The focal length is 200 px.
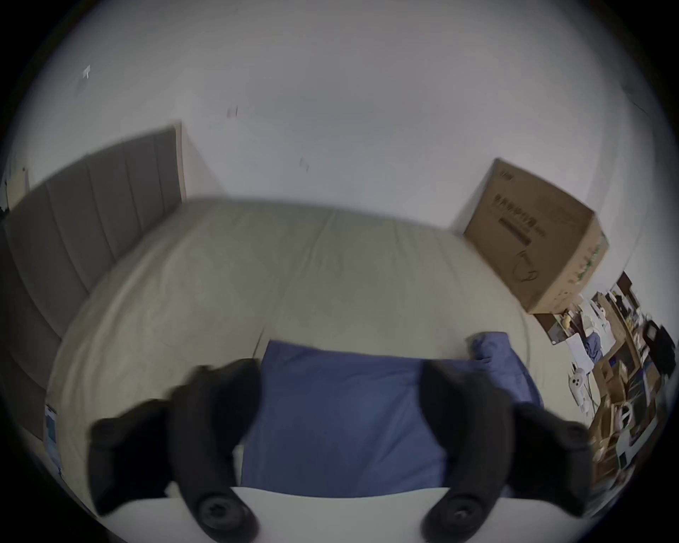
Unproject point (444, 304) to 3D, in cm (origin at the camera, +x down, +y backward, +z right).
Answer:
(9.0, -50.0, 28.7)

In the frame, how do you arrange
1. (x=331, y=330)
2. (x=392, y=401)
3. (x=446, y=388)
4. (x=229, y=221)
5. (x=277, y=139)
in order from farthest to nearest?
1. (x=277, y=139)
2. (x=229, y=221)
3. (x=331, y=330)
4. (x=392, y=401)
5. (x=446, y=388)

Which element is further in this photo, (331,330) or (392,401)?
(331,330)

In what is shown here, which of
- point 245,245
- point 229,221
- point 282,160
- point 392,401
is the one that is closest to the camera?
point 392,401

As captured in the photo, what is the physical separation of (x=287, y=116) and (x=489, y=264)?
109.9 cm

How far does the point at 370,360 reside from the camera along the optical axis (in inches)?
13.35

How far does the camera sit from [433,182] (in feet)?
2.776

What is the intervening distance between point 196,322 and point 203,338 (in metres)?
0.040

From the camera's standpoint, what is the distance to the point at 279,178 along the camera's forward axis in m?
0.797

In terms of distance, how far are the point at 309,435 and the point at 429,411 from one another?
235mm

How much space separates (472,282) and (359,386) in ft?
1.887

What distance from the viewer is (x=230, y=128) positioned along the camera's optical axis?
61.6cm

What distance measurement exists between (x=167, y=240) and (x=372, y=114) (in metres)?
0.871

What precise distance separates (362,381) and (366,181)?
0.795 metres

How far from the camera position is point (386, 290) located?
49.9cm

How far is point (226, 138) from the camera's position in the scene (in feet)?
2.108

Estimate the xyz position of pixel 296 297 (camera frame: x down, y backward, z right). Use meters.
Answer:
(0.056, -0.425, -0.092)

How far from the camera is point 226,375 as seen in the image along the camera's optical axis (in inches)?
2.85

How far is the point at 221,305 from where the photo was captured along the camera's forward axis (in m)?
0.362

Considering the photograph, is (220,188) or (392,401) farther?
(220,188)

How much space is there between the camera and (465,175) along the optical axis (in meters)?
0.815

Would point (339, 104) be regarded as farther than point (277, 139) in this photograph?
No

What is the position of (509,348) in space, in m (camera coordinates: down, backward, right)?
(0.211, -0.394, 0.466)
